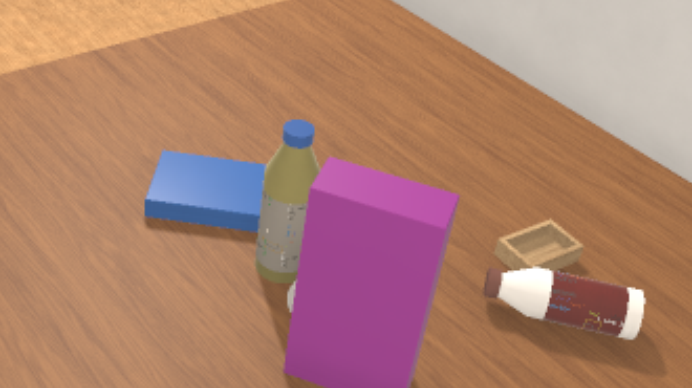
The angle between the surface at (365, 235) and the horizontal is 90 deg.
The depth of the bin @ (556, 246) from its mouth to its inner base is 1.6 centimeters.
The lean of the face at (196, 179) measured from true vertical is 90 deg.
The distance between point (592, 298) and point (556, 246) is 13.2 centimeters.
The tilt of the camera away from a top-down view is 53 deg.
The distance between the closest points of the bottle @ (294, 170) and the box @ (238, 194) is 1.8 centimeters.
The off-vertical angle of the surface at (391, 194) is 90 deg.
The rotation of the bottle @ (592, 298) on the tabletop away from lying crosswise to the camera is 10 deg.
